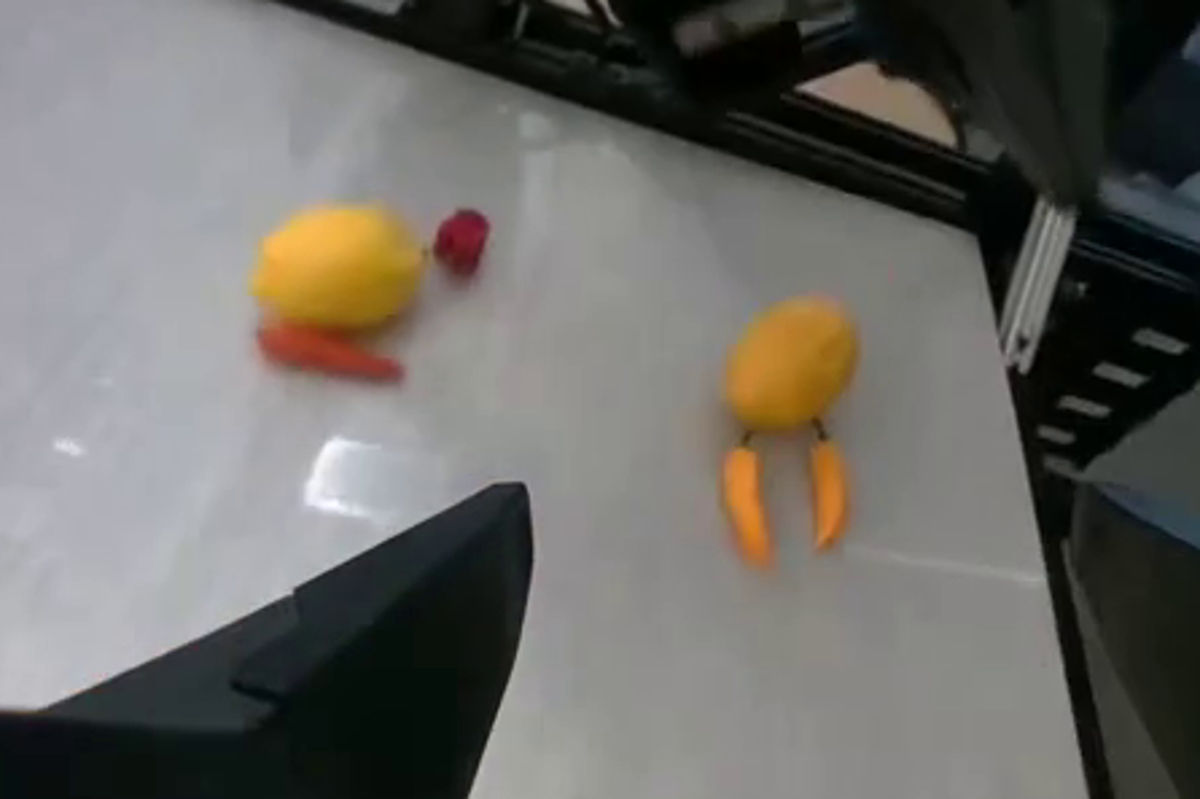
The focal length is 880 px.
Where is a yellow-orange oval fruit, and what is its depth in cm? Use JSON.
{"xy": [797, 351], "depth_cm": 39.8}
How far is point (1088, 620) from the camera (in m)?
0.43
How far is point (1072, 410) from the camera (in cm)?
70.6
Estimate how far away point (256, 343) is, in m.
0.36
